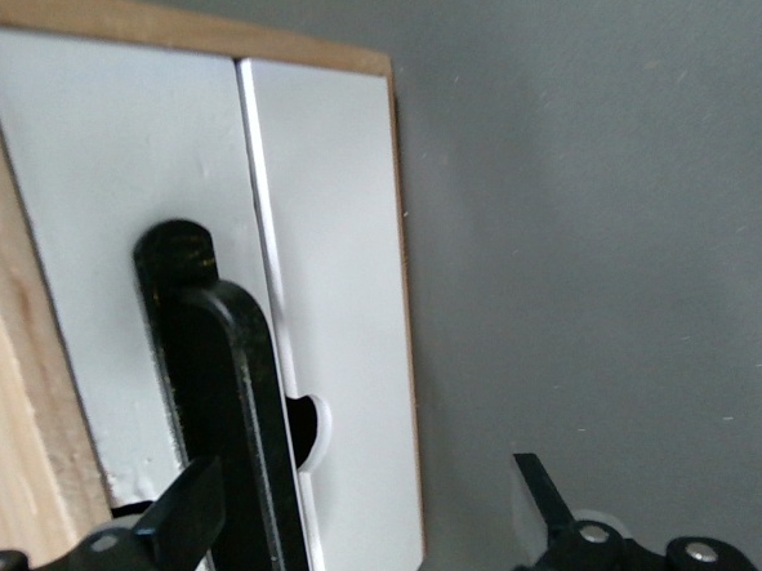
Q1. If this photo were printed across a two-page spread, which page would the handle at (x=230, y=397) be on, left or right?
A1. left

Q2. Should a hand pushing the handle at (x=230, y=397) toward the gripper rest on its right side, camera's view?
A2. no

